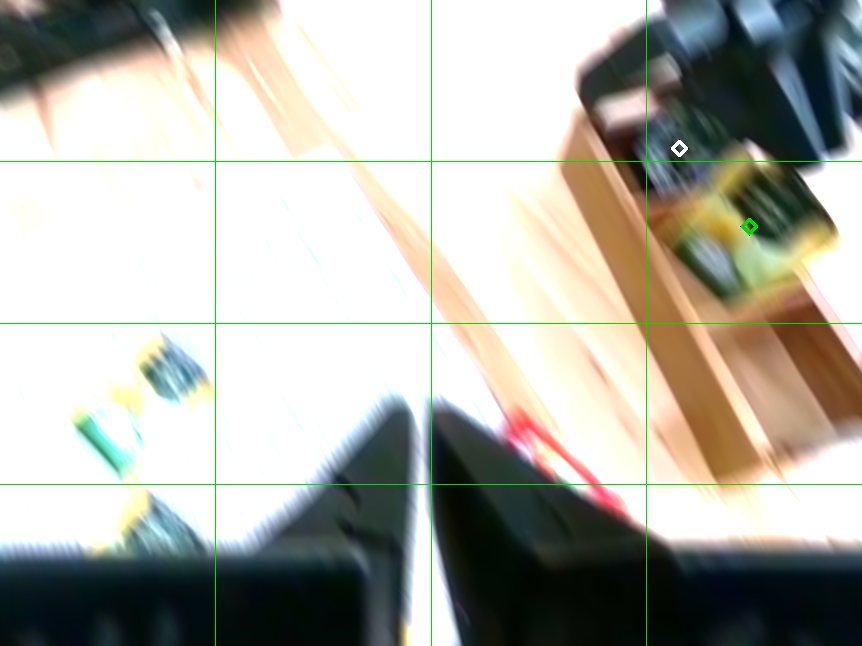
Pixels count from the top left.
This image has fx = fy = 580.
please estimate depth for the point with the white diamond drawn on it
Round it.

Relative to the camera, the point with the white diamond drawn on it sits at a depth of 37 centimeters.

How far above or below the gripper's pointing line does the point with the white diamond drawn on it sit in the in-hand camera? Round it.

On the wrist cam picture, the point with the white diamond drawn on it is away from where the fingers aim, vertically, by 3 centimeters up.

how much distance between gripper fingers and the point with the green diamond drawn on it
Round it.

Distance from the claw tips to the point with the green diamond drawn on it is estimated at 30 centimeters.

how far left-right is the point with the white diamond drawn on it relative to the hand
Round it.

Taken left-right from the claw, the point with the white diamond drawn on it is located 19 centimeters to the right.

